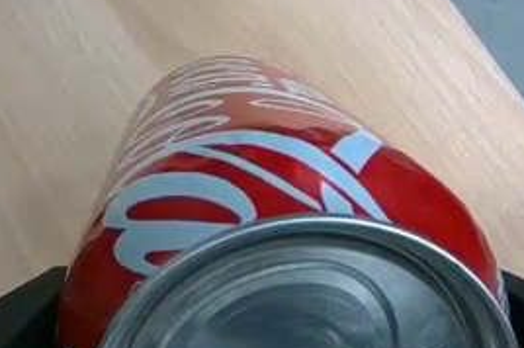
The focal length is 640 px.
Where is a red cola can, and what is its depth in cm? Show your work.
Pixel: (280, 313)
Opposite edges: (63, 299), (501, 302)
Size in pixels = √((501 − 63)² + (302 − 299)²) = 438 px
True size ≈ 5.4 cm
Depth = focal length × true size ÷ size in pixels = 640 × 5.4 ÷ 438 = 7.9 cm
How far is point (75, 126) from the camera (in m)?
0.206
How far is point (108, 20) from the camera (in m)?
0.214
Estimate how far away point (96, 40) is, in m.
0.212
